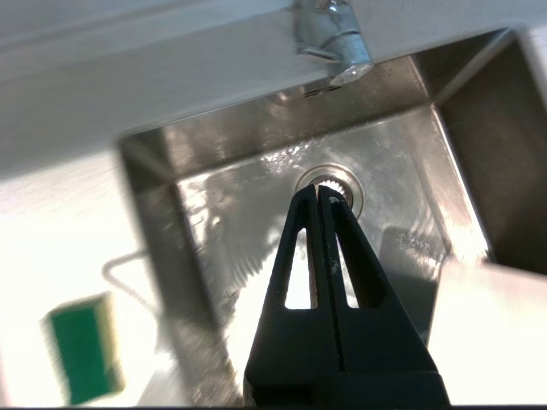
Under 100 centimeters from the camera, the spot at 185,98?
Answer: yes
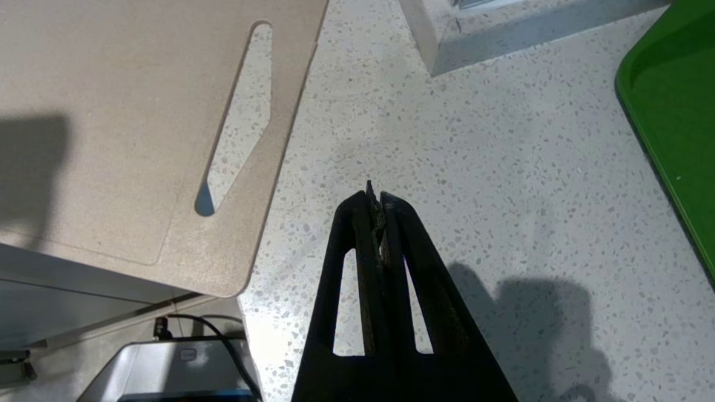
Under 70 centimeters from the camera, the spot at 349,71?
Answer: yes
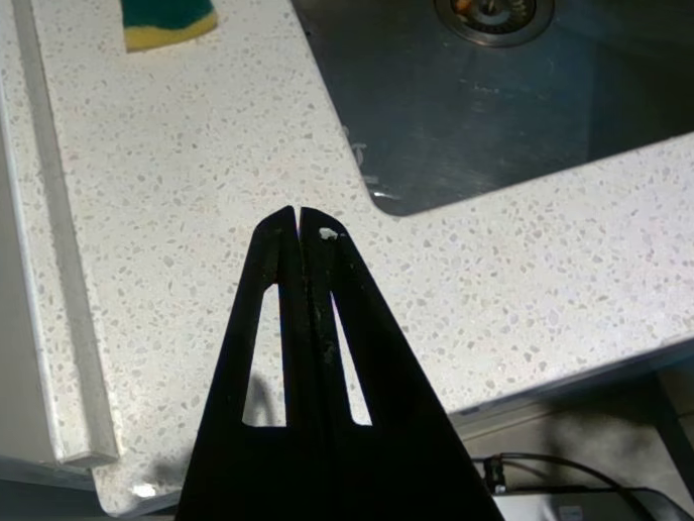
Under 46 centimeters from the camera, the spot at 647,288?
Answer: yes
